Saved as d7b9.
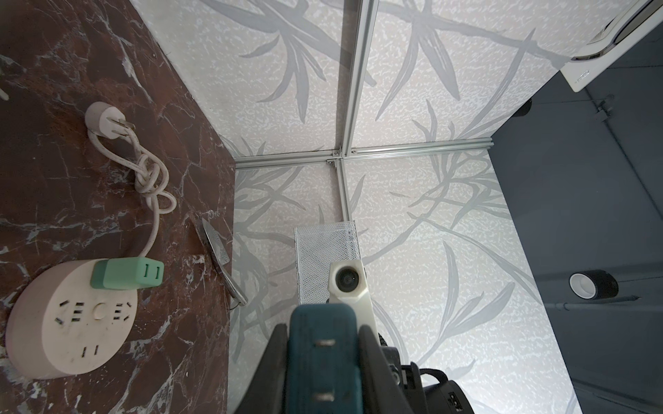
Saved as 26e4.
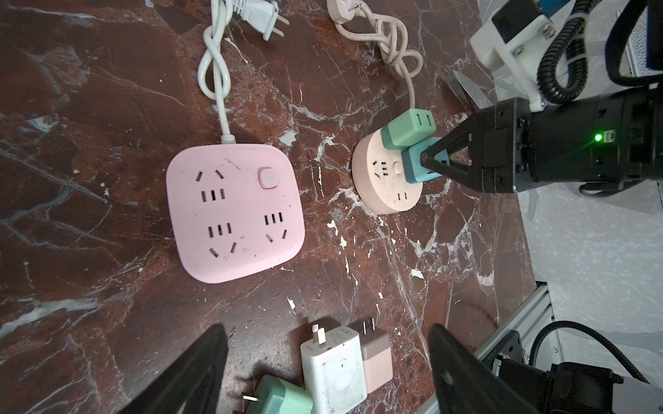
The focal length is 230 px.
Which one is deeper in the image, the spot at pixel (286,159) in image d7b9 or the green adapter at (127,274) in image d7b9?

The spot at pixel (286,159) in image d7b9

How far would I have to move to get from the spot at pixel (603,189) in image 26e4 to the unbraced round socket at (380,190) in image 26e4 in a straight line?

17.2 centimeters

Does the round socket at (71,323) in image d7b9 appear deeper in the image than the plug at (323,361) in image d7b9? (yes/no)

Yes

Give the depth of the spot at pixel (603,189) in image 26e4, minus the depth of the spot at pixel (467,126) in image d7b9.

-64.5 centimeters

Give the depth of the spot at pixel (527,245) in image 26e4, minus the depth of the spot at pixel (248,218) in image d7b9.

-19.5 centimeters

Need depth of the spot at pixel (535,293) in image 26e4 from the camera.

53.6 centimeters

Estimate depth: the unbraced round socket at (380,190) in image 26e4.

27.0 centimeters

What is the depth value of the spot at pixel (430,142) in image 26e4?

27.7 centimeters

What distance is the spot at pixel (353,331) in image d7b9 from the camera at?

8.8 centimeters

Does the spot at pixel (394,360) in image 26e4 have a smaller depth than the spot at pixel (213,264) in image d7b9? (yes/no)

Yes

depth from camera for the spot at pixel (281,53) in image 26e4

25.5 centimeters

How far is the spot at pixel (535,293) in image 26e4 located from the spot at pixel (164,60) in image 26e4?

76.4 centimeters

